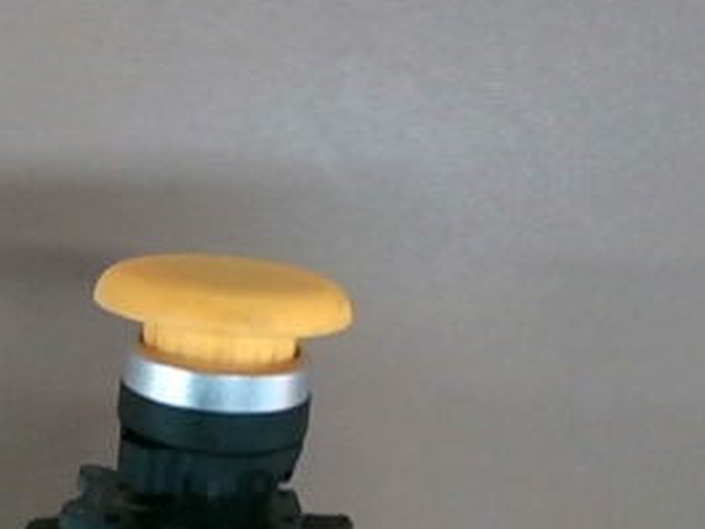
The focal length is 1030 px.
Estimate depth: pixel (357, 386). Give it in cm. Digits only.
27.6
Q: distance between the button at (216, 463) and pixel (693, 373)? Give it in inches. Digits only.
6.9
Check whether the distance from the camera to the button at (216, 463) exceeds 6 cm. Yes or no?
Yes
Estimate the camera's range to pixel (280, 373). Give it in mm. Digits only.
153
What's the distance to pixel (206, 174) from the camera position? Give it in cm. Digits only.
26.6
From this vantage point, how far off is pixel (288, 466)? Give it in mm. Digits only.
160
